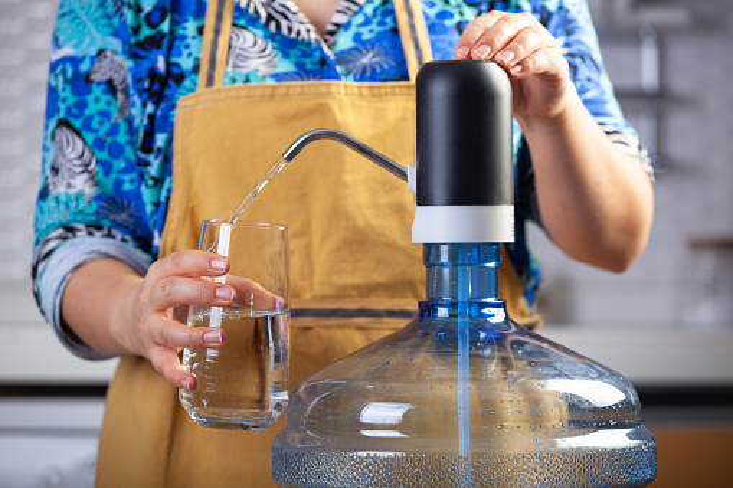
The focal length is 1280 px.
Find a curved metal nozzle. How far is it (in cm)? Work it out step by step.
Position in the image: (349, 144)
Edges: (297, 138), (406, 170)
Span in the image = √((406 - 297)² + (170 - 138)²) = 114 px
True span ≈ 8.2 cm
Distance from the camera = focal length × true span / span in the image = 1280 × 8.2 / 114 = 92.1 cm
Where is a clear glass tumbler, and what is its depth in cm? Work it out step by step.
Position in the image: (246, 328)
Edges: (234, 429), (255, 222)
Span in the image = √((255 - 234)² + (429 - 222)²) = 208 px
True span ≈ 16.0 cm
Distance from the camera = focal length × true span / span in the image = 1280 × 16.0 / 208 = 98.5 cm
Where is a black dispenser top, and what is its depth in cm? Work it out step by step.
Position in the image: (464, 153)
Edges: (462, 62), (464, 241)
Span in the image = √((464 - 462)² + (241 - 62)²) = 179 px
True span ≈ 11.6 cm
Distance from the camera = focal length × true span / span in the image = 1280 × 11.6 / 179 = 82.9 cm
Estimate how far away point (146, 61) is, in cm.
134.5
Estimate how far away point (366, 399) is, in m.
0.85
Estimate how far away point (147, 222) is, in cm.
137.2
